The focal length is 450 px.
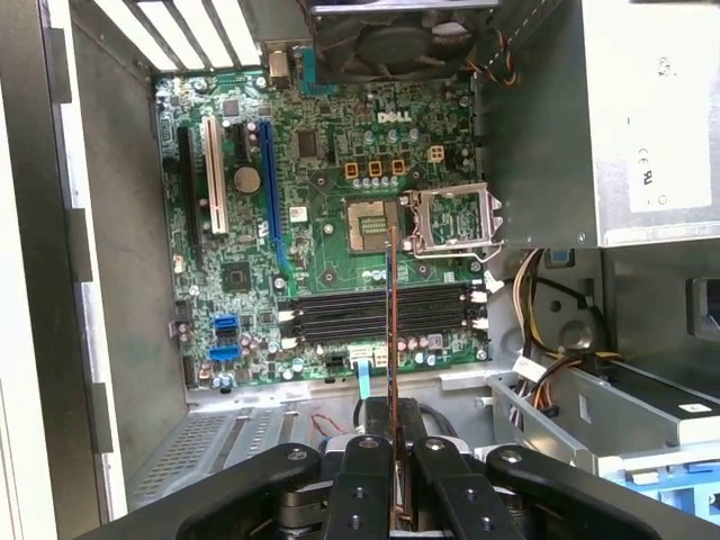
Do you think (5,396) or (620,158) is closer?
(620,158)

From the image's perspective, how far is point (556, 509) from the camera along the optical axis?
0.095 meters

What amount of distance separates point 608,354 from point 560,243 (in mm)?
140

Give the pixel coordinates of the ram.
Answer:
(390, 326)

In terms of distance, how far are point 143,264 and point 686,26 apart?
338 mm

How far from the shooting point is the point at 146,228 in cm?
31.1

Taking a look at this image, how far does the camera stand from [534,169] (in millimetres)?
277

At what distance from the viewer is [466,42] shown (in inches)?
9.73

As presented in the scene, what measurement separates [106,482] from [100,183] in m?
0.161

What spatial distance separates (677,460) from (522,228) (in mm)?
157

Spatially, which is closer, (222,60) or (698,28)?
(698,28)

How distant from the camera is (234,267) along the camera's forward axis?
346 millimetres

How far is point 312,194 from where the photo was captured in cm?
34.8

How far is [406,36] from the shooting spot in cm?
23.9

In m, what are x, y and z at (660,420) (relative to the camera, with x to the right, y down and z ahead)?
(0.162, 0.078, 0.237)

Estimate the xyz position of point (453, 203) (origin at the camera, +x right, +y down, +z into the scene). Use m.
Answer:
(0.074, -0.057, 0.355)

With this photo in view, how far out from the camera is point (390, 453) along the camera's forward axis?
0.357ft

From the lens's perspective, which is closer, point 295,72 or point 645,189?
point 645,189
